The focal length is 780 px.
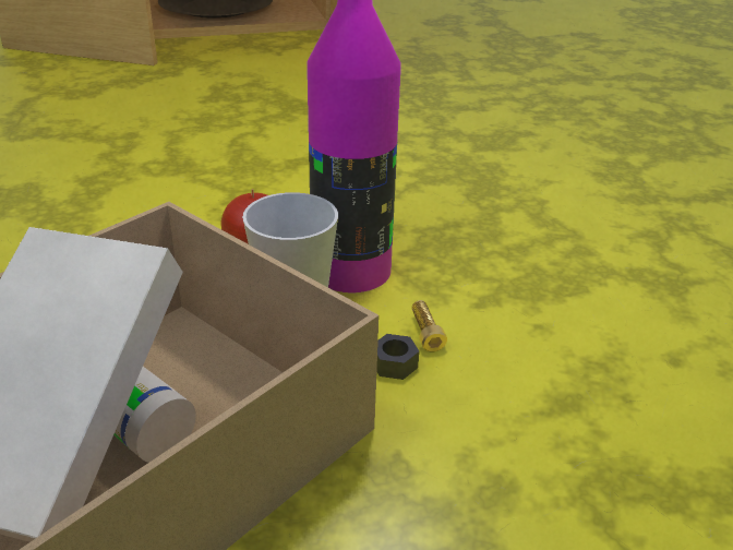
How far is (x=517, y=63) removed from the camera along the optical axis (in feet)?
4.72

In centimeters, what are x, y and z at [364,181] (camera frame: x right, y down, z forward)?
(-0.2, -9.0, 74.8)

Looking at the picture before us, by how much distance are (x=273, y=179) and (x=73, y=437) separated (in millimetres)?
595

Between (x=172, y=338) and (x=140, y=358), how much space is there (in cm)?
20.9

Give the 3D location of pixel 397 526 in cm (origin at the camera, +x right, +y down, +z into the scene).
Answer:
(2.3, 18.6, 57.4)

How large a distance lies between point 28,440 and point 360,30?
43.0 cm

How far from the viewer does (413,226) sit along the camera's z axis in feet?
3.07

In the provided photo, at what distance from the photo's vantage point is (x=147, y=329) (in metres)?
0.54

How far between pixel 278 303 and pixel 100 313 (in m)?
0.17

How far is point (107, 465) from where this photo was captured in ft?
2.01

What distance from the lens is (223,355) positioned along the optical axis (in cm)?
72.6

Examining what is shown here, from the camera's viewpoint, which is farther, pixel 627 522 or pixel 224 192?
pixel 224 192

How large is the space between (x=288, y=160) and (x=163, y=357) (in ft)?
1.43

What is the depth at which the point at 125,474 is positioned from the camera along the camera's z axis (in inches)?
23.82

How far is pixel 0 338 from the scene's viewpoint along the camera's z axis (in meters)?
0.53

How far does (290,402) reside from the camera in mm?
543

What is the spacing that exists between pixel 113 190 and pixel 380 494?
1.936 ft

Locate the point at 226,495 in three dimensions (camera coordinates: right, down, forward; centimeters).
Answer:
(-9.5, 15.0, 52.8)

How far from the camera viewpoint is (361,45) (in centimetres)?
68.7
